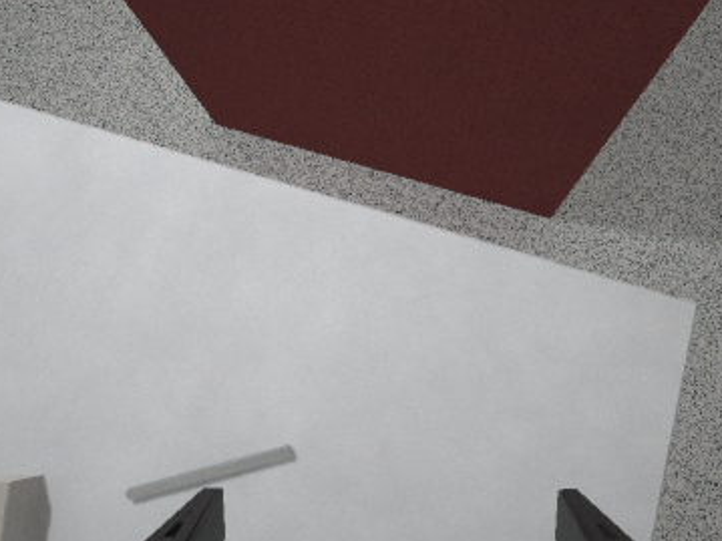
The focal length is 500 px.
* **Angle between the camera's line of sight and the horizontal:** 74 deg
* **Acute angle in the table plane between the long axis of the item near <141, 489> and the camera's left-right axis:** 14 deg
